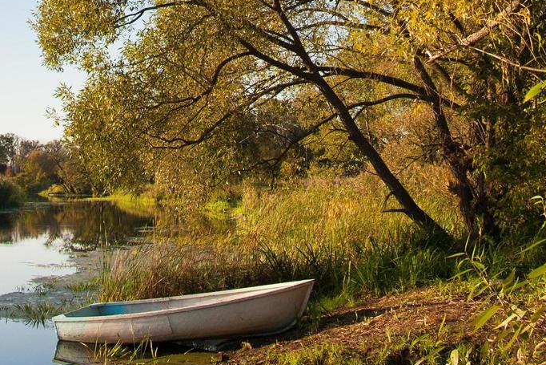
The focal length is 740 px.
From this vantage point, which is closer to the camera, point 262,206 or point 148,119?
point 148,119

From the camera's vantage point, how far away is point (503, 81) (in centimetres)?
876

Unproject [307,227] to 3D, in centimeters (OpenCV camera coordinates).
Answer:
(59, 79, 1368)

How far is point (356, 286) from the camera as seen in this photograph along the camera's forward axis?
10316mm

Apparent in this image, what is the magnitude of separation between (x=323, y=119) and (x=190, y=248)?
9.45 feet

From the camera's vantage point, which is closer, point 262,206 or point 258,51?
point 258,51

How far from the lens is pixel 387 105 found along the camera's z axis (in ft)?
53.9

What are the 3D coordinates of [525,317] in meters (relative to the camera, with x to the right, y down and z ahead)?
(1.14, 0.60, 3.59)

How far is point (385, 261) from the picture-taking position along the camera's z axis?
35.1 ft

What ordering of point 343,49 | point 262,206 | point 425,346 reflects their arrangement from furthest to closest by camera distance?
point 262,206 > point 343,49 > point 425,346

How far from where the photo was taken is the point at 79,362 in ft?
30.0

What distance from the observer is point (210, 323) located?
362 inches

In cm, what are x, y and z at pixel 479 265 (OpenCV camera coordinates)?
(99, 39, 373)

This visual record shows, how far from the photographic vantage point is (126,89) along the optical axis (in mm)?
10921

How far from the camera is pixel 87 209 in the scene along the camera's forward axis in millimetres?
42388

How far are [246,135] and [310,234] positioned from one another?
2.28 meters

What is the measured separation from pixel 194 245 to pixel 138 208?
30.2 metres

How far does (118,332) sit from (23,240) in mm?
16746

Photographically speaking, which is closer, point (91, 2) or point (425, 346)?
point (425, 346)

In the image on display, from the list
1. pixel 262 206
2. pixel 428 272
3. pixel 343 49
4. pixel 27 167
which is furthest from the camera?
pixel 27 167

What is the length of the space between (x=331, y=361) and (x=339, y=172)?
1186 cm

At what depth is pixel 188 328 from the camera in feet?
30.3

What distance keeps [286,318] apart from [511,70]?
3968 millimetres
